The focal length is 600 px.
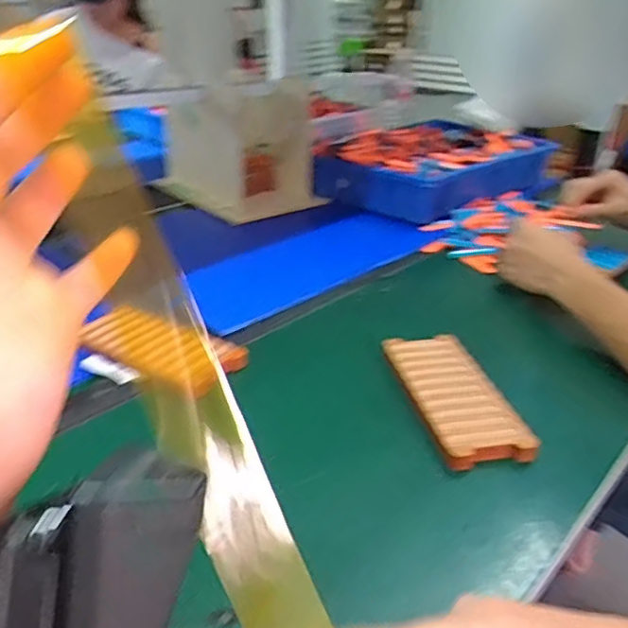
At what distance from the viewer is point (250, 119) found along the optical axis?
107.0cm

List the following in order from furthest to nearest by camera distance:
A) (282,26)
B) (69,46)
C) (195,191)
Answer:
(282,26)
(195,191)
(69,46)

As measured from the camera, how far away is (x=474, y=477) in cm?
45.6

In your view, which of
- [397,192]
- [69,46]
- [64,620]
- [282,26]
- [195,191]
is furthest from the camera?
[282,26]

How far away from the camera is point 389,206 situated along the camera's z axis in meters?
1.016

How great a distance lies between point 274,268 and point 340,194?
0.585 ft

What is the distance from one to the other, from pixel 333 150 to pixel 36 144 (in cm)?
88.0

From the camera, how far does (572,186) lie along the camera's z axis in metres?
0.884

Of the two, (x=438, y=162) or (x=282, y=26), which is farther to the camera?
(x=282, y=26)

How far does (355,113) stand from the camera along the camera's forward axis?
1425 mm

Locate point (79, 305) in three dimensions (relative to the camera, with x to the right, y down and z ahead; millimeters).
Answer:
(-82, -3, 208)

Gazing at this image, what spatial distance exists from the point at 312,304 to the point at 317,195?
38.5 centimetres

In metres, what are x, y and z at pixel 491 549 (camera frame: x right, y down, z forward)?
(0.119, 0.158, 0.399)

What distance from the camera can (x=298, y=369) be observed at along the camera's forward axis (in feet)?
2.038

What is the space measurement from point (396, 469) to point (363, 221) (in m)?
0.564

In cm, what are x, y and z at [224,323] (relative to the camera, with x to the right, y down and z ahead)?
(-16.7, 1.9, 110.9)

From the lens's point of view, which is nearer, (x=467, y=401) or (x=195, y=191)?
(x=467, y=401)

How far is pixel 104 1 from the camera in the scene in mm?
1909

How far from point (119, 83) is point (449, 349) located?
191.3 centimetres

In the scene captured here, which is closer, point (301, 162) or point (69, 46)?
point (69, 46)

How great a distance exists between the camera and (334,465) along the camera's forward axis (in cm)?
51.1

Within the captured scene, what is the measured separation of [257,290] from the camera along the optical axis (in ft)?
3.553

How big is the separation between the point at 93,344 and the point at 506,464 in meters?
0.405
